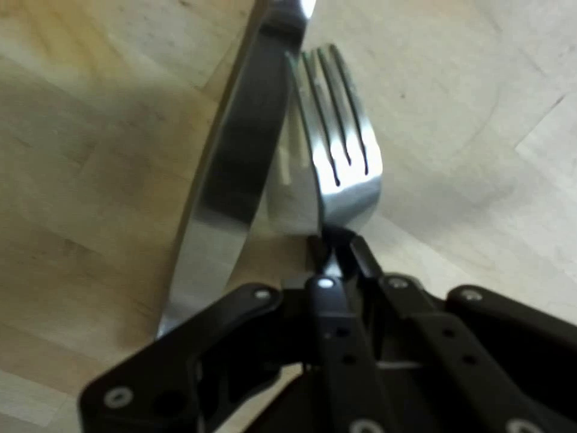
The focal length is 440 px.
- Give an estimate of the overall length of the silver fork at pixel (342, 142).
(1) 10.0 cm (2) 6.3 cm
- 2
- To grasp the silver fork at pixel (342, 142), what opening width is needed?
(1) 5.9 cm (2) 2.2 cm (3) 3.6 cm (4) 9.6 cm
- 2
